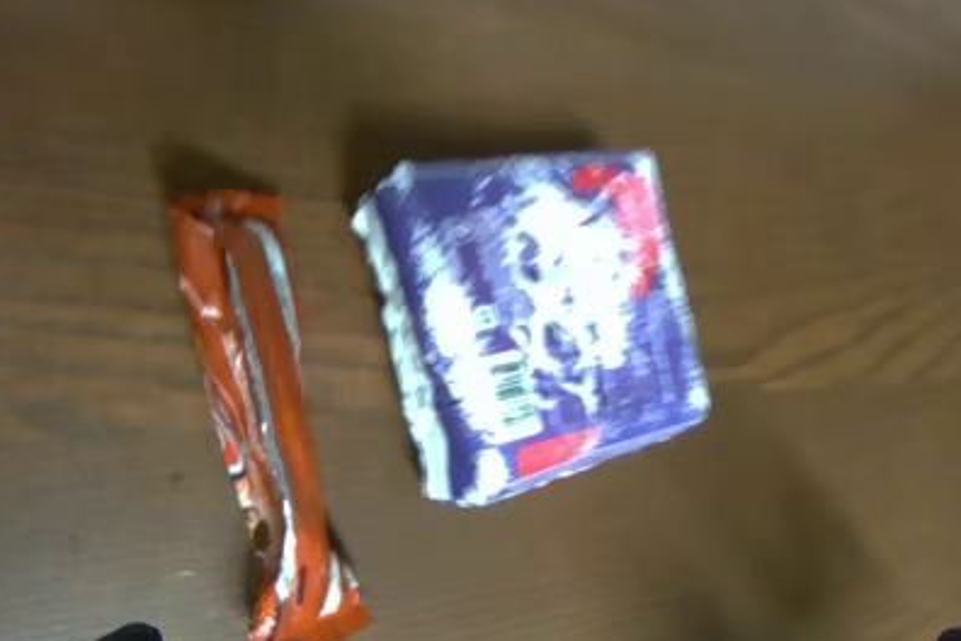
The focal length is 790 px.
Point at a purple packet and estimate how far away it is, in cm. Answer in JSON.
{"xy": [520, 246], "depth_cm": 29.8}
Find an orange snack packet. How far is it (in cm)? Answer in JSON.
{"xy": [309, 610], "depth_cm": 27.2}
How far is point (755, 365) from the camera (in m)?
0.438
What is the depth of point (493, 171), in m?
0.300
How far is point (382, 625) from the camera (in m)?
0.321
